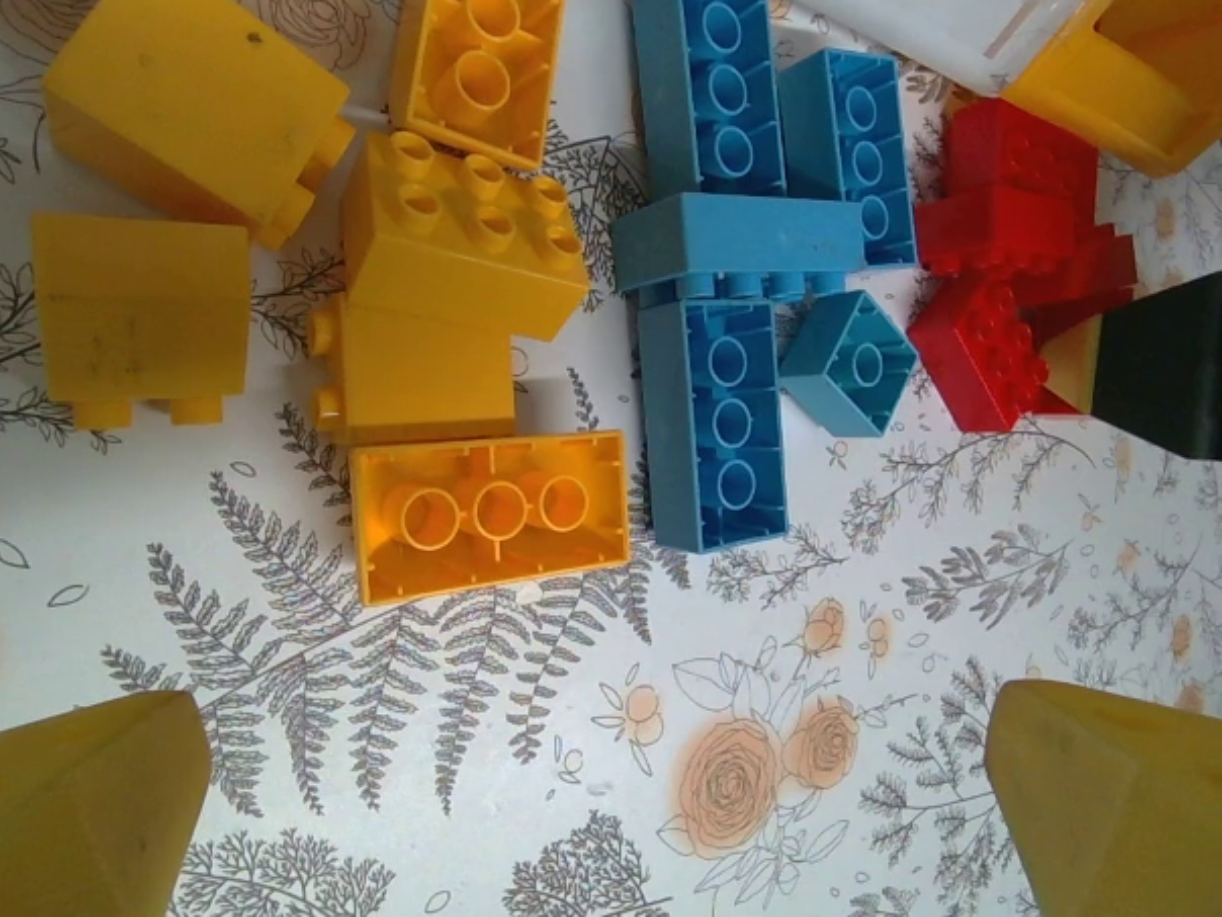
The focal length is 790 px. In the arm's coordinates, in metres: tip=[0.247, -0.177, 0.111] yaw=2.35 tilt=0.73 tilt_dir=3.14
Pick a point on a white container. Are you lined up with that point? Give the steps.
White container: at (972, 11)
Going straight down, the gripper lands at: (361, 603)
Offset right in the picture ≈ 0.169 m
Offset up in the picture ≈ 0.163 m
Picture right, in the arm's axes = (cos(yaw), sin(yaw)) = (cos(2.35), sin(2.35)) = (-0.703, 0.711)
Picture up, in the arm's axes = (-sin(yaw), cos(yaw)) = (-0.711, -0.703)
Move = offset right * picture right + offset up * picture up = 0.169 * (-0.703, 0.711) + 0.163 * (-0.711, -0.703) = (-0.235, 0.006) m
New position = tip + move = (0.247, -0.177) + (-0.235, 0.006) = (0.012, -0.171) m
Length of the move = sqrt((-0.235)^2 + 0.006^2) = 0.235 m
Lined up (within 0.02 m)? 0.235 >= 0.02, so no
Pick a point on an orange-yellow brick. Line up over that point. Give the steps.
Orange-yellow brick: at (177, 96)
Going straight down, the gripper lands at: (361, 603)
Offset right in the picture ≈ -0.041 m
Offset up in the picture ≈ 0.092 m
Picture right, in the arm's axes = (cos(yaw), sin(yaw)) = (cos(2.35), sin(2.35)) = (-0.703, 0.711)
Picture up, in the arm's axes = (-sin(yaw), cos(yaw)) = (-0.711, -0.703)
Move = offset right * picture right + offset up * picture up = -0.041 * (-0.703, 0.711) + 0.092 * (-0.711, -0.703) = (-0.037, -0.094) m
New position = tip + move = (0.247, -0.177) + (-0.037, -0.094) = (0.210, -0.271) m
Length of the move = sqrt((-0.037)^2 + (-0.094)^2) = 0.101 m
Lined up already (within 0.02 m)? 0.101 >= 0.02, so no
